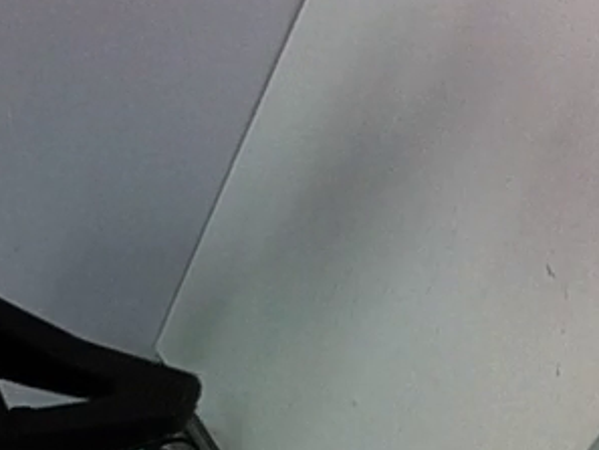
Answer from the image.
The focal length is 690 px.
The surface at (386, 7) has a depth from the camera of 50 cm.
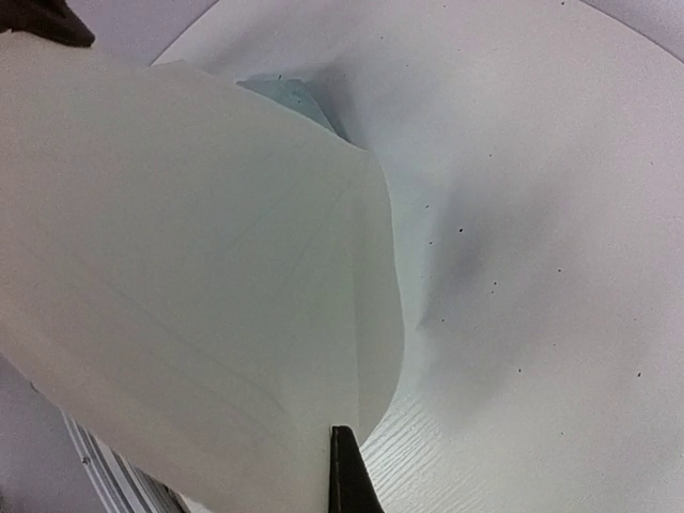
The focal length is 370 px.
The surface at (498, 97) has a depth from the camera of 30 cm.
